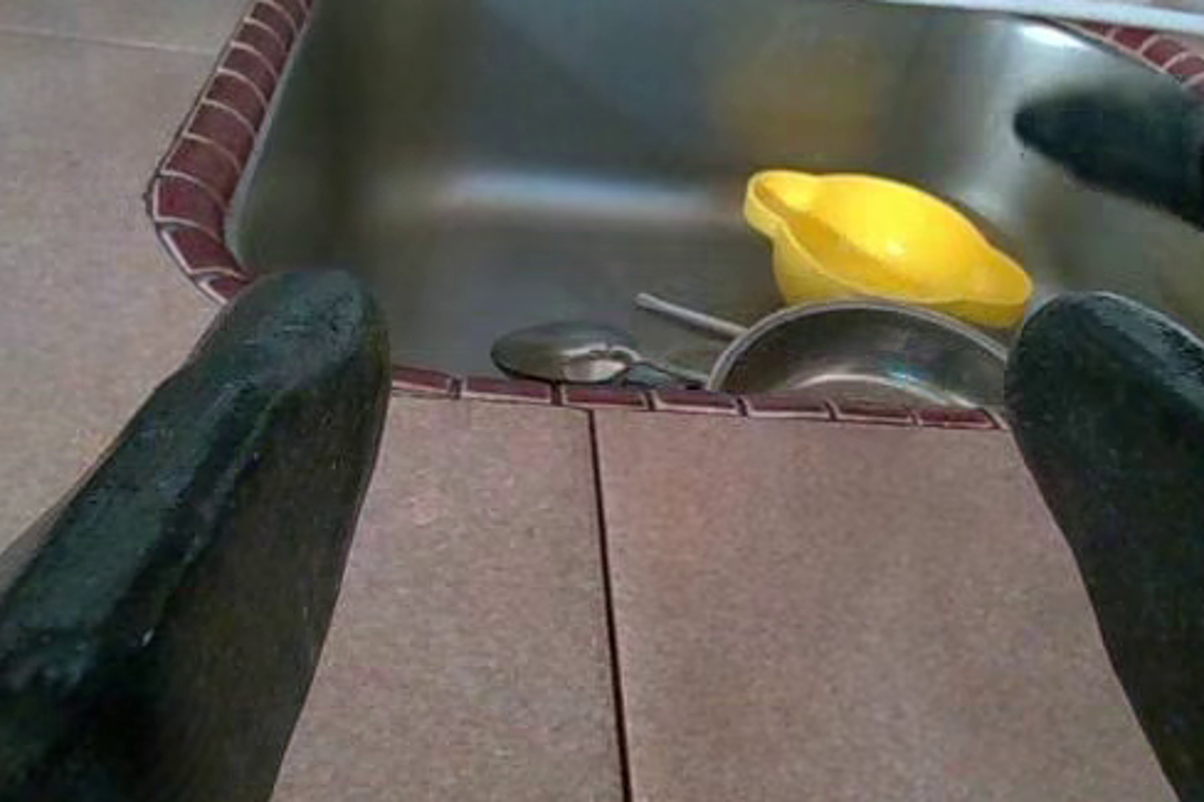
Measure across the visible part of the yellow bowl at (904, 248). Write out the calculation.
Real size ≈ 12.5 cm
Endpoints: (759, 231), (1016, 262)
Size in the image = √((1016 - 759)² + (262 - 231)²) = 259 px
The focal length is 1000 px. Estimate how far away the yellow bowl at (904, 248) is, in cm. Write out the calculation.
Distance from the camera = focal length × real size / size in the image = 1000 × 12.5 / 259 = 48.3 cm
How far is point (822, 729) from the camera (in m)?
0.15
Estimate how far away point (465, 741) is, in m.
0.14
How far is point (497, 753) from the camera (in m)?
0.14
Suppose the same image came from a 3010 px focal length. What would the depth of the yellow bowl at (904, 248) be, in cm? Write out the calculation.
Distance from the camera = focal length × real size / size in the image = 3010 × 12.5 / 259 = 145.3 cm
